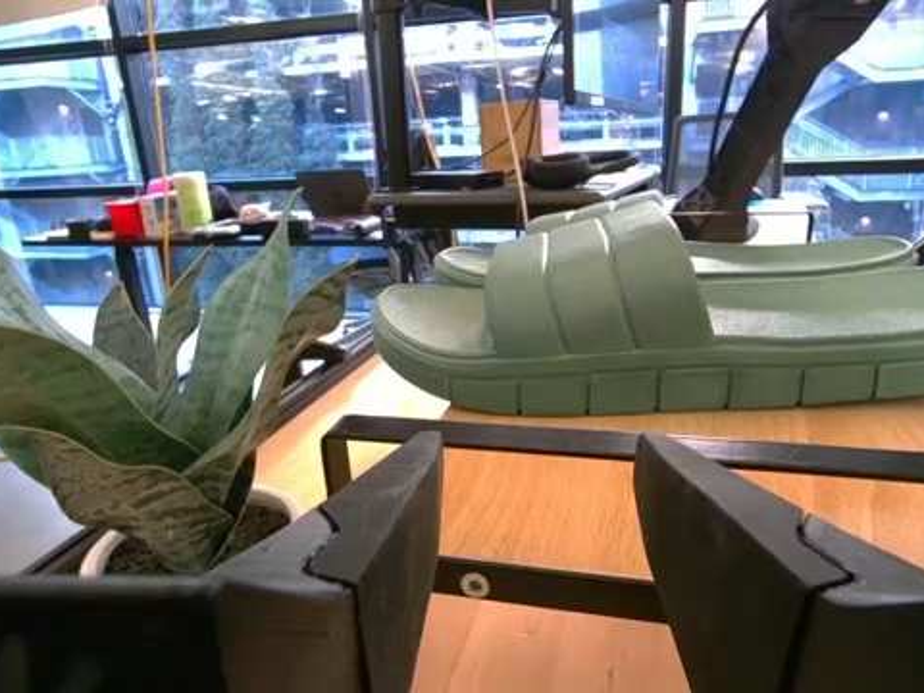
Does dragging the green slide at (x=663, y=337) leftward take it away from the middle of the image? No
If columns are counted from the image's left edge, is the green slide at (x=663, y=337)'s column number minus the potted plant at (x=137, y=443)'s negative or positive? Positive
